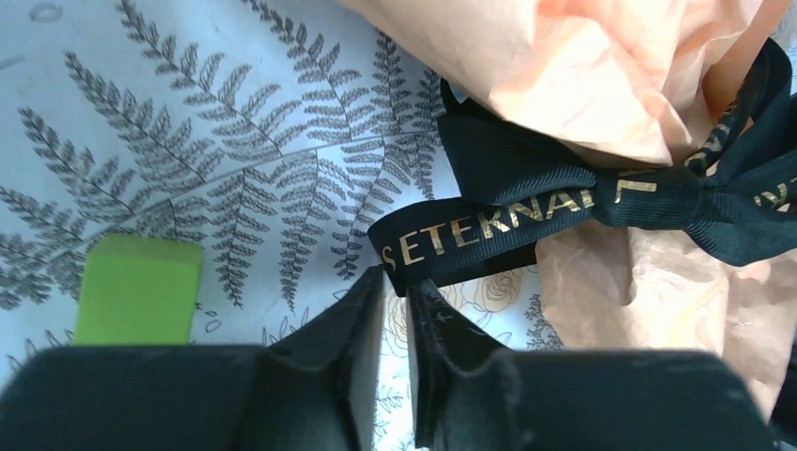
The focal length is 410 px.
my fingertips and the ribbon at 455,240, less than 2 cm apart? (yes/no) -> no
